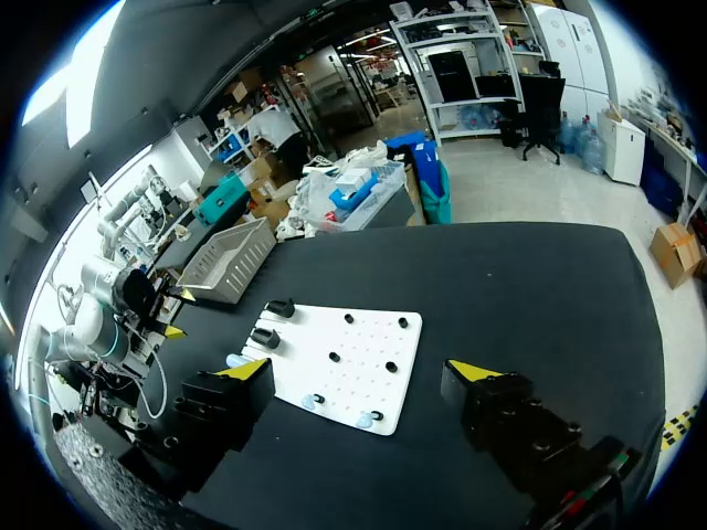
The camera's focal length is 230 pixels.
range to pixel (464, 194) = 1.68 m.
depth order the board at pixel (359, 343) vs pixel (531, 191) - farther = Pixel (531, 191).
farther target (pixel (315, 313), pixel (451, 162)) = Pixel (451, 162).
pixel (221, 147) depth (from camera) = 3.63 m.
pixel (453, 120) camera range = 2.40 m.
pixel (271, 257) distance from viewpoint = 0.58 m.
